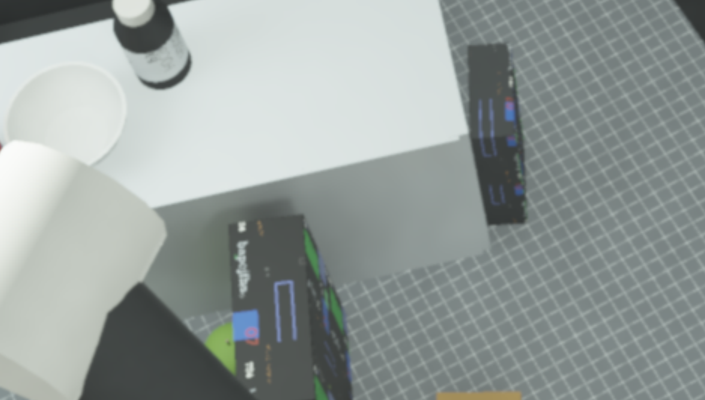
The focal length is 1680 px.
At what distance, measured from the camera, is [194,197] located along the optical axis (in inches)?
53.79

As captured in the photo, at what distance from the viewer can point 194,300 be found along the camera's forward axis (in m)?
1.542

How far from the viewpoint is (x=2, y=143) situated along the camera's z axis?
141.7 centimetres

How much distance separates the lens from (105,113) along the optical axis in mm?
1406

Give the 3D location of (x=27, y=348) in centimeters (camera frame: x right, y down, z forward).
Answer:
(-13.4, 6.1, 69.2)

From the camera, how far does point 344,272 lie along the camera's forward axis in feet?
5.065

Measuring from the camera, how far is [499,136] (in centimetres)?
140.7

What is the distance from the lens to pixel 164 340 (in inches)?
29.01

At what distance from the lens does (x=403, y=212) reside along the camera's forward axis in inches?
57.22

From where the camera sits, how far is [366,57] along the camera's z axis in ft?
4.587
